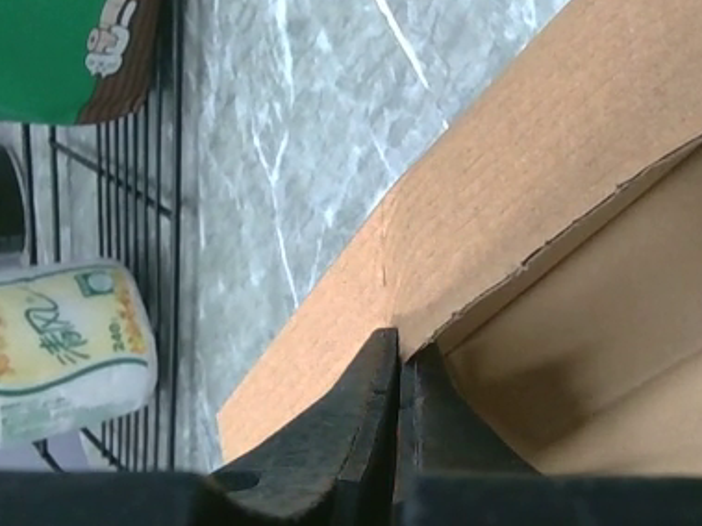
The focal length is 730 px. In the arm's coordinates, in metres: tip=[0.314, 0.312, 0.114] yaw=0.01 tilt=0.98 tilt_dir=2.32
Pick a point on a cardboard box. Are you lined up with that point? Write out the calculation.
Cardboard box: pixel (701, 247)
Going straight down, the gripper lands at: (636, 277)
Gap right in the image ≈ 0.017 m
Gap up in the image ≈ 0.011 m
Image right, in the arm's axes = (cos(yaw), sin(yaw)) = (cos(0.01), sin(0.01)) = (1.000, 0.010)
Image up, in the arm's axes = (-sin(yaw), cos(yaw)) = (-0.010, 1.000)
Move = gap right * image right + gap up * image up = 0.017 * (1.000, 0.010) + 0.011 * (-0.010, 1.000) = (0.017, 0.011) m
New position = tip + move = (0.314, 0.312) + (0.017, 0.011) = (0.331, 0.323) m
Length of the move = sqrt(0.017^2 + 0.011^2) = 0.02025 m
Lined up (within 0.02 m)? 0.02025 >= 0.02, so no
